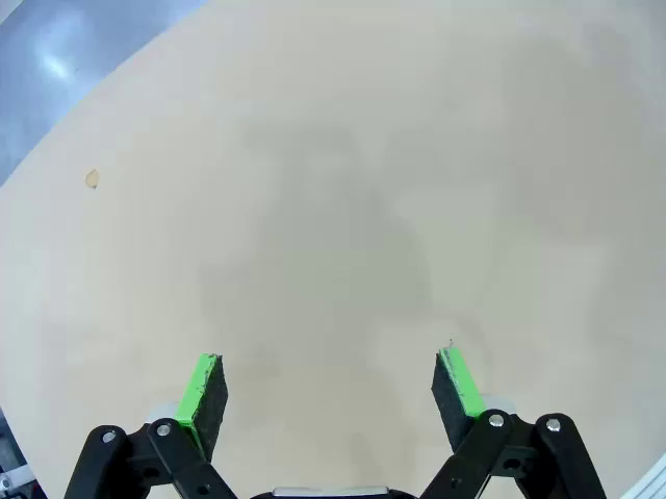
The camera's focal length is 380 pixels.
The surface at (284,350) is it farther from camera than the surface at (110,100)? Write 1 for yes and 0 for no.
0
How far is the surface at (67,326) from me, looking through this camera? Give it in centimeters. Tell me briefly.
Roughly 27.4 cm from the viewpoint.
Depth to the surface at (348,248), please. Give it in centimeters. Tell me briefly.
Around 25.8 cm.
